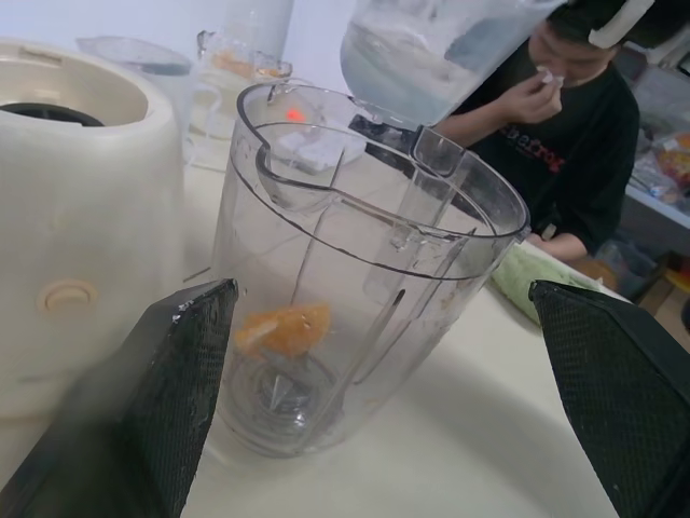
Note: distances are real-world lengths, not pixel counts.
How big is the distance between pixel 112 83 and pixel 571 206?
2.961ft

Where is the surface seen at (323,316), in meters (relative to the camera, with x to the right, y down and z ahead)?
(-0.008, 0.020, 0.158)

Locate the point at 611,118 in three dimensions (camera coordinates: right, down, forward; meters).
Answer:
(0.526, -0.285, 0.827)

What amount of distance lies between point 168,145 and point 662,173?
4.814ft

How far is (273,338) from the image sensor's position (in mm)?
174

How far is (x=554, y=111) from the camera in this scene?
0.753 m

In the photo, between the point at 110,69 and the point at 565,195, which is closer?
the point at 110,69

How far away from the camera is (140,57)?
16.15 inches

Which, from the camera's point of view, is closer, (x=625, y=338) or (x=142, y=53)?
(x=625, y=338)

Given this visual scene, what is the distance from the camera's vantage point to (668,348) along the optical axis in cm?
6.6

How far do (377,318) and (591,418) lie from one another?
0.089 meters

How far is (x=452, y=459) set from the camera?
0.281 meters

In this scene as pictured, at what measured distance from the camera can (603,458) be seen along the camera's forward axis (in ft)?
0.240

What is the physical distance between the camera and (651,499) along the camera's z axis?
6.2cm

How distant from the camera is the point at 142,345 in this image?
0.208 feet

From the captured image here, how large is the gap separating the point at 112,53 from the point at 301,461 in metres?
0.397

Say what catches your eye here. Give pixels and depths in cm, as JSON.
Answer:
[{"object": "orange segments", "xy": [285, 328], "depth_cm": 16.8}]

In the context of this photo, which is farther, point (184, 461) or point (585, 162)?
point (585, 162)
